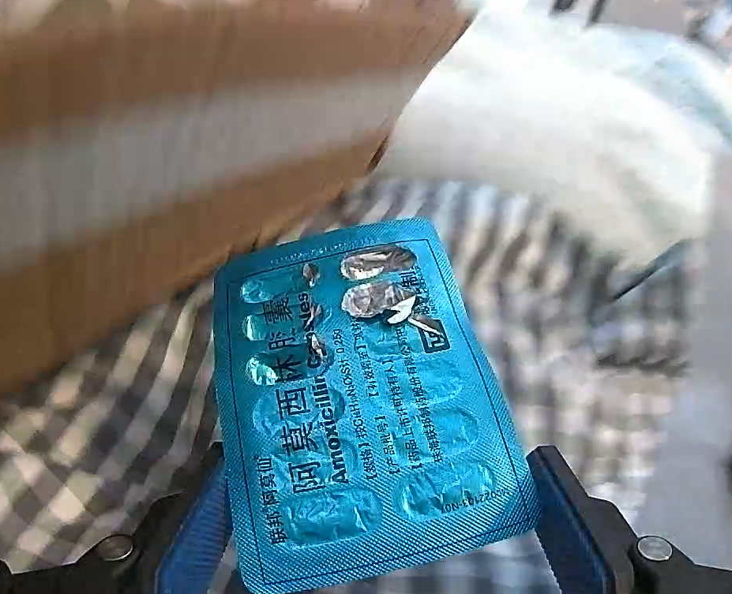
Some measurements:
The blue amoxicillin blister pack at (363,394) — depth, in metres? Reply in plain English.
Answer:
The camera is 0.117m from the blue amoxicillin blister pack at (363,394).
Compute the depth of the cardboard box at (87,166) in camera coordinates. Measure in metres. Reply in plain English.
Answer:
About 0.083m.
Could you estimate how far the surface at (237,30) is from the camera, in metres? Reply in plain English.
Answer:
The depth is 0.087m.
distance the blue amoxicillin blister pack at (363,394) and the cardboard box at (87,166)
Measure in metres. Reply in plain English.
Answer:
The distance is about 0.082m.
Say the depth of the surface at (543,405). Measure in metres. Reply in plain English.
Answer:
Looks like 0.213m.
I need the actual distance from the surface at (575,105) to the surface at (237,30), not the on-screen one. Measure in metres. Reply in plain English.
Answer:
About 0.442m, straight-line.
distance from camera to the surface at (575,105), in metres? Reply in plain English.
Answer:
Somewhere near 0.433m.
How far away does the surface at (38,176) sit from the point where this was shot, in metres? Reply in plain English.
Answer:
Around 0.073m.
